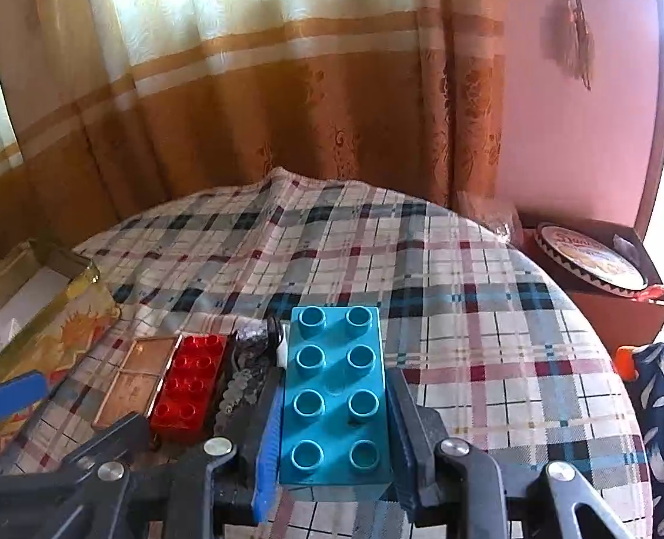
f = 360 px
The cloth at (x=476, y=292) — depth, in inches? The cloth at (x=476, y=292) sits about 8.2 in away.
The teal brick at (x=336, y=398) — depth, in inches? The teal brick at (x=336, y=398) sits about 4.0 in away.
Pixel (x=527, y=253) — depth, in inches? Pixel (x=527, y=253) sits about 23.4 in away.
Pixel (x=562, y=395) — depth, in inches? Pixel (x=562, y=395) sits about 5.5 in away.
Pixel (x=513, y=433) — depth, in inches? Pixel (x=513, y=433) sits about 5.2 in away.
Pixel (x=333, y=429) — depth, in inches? Pixel (x=333, y=429) sits about 3.7 in away.
